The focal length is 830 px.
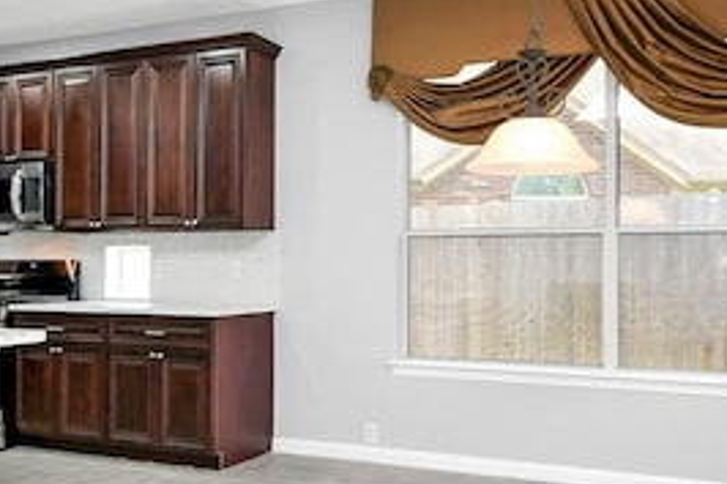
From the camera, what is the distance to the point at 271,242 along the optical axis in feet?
17.5

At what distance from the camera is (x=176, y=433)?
4.87m

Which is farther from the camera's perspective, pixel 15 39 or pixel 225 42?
pixel 15 39

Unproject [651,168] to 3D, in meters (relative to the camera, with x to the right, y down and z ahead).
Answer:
(1.54, -0.39, 4.38)

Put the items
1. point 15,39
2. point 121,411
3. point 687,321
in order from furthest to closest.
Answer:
1. point 15,39
2. point 121,411
3. point 687,321

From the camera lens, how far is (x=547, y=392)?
448 centimetres

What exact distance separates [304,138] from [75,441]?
2.36 metres

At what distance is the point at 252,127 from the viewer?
5.09 m

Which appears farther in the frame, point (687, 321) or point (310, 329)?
point (310, 329)

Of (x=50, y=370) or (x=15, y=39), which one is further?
(x=15, y=39)

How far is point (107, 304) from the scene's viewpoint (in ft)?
18.5

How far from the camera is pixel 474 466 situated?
4.65m

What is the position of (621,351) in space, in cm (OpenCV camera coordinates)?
(139, 59, 440)

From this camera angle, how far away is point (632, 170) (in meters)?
4.43

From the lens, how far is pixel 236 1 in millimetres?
5248

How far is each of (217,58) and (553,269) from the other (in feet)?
7.80

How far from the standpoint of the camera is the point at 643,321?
14.3ft

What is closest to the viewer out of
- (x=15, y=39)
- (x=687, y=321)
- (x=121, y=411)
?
(x=687, y=321)

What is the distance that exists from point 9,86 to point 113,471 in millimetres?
2829

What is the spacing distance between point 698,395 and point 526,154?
2.05 metres

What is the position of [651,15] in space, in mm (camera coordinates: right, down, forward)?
(1457, -1141, 4152)

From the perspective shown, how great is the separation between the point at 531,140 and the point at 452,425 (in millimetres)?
2376

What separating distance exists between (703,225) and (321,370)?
93.7 inches
